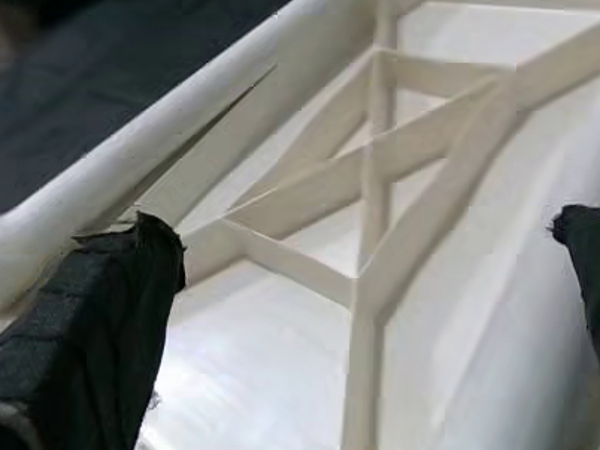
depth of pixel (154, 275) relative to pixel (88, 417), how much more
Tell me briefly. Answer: Looks like 2.1 cm.
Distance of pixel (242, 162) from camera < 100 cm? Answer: Yes
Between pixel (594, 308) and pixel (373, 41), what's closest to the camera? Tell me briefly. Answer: Looks like pixel (594, 308).
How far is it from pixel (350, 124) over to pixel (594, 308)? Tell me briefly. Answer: ~28.5 cm
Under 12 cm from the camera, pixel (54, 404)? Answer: Yes
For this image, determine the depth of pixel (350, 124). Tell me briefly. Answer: 36.6 cm, roughly.
